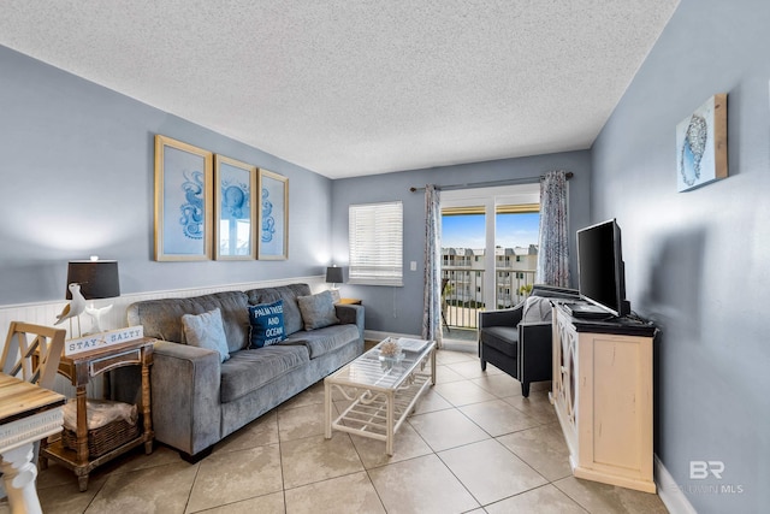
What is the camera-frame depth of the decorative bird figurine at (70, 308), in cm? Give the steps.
Edge pixels: (75, 282), (59, 324)
Actual size across the line of sight: about 27.0 cm
Size in pixels = sqrt((75 - 59)^2 + (324 - 282)^2) = 45 px
Focal length: about 320 px
Distance from the camera = focal length * actual size / size in pixels = 320 * 27.0 / 45 = 192.0 cm
